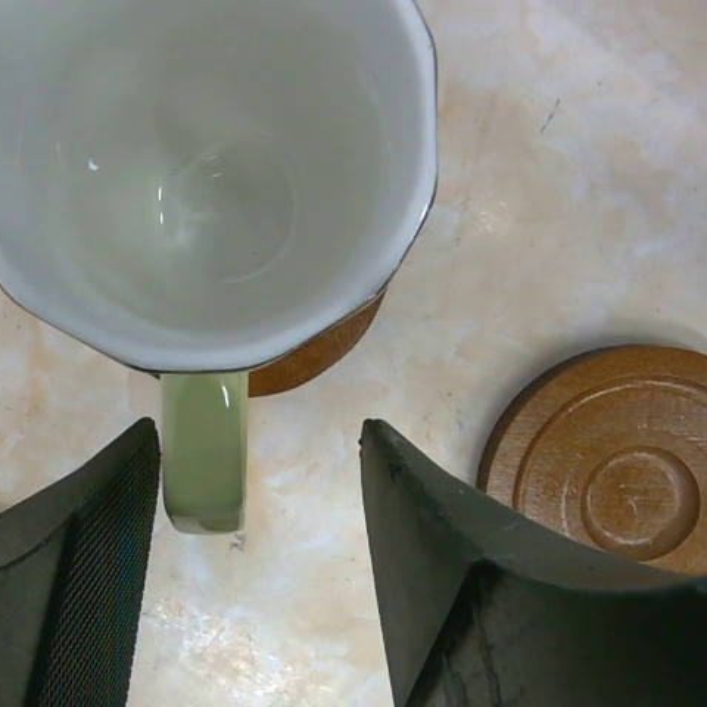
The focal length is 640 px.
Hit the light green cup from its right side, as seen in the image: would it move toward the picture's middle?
no

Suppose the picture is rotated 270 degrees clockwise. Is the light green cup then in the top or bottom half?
bottom

